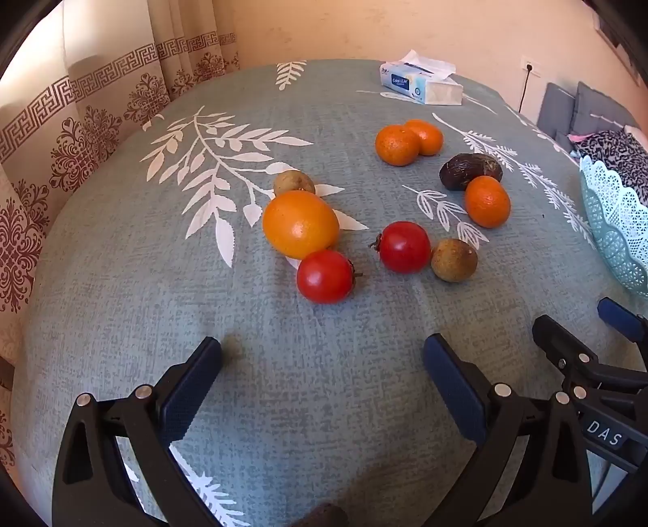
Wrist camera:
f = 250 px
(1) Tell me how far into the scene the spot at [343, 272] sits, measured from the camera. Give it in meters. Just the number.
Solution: 0.114
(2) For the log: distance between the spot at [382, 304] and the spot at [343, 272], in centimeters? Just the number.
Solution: 2.8
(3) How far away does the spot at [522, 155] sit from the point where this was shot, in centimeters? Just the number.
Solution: 22.9
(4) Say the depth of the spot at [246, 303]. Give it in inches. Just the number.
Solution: 5.0
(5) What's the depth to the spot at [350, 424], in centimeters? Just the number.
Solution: 9.1
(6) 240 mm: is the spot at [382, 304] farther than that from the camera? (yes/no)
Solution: no
